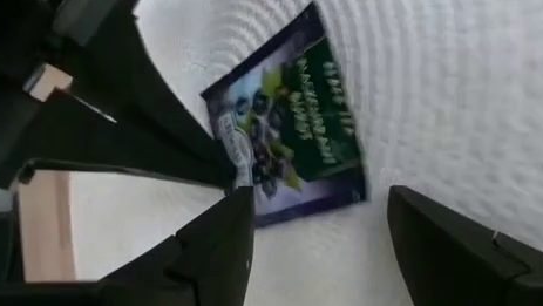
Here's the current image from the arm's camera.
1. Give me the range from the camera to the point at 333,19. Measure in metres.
around 0.123 m
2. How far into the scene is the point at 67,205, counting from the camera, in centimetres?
around 30.3 cm
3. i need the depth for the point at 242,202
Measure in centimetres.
around 9.2 cm
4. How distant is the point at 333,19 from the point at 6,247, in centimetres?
around 44.0 cm
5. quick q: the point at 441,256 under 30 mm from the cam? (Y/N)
N
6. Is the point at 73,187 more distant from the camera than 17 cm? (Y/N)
Y
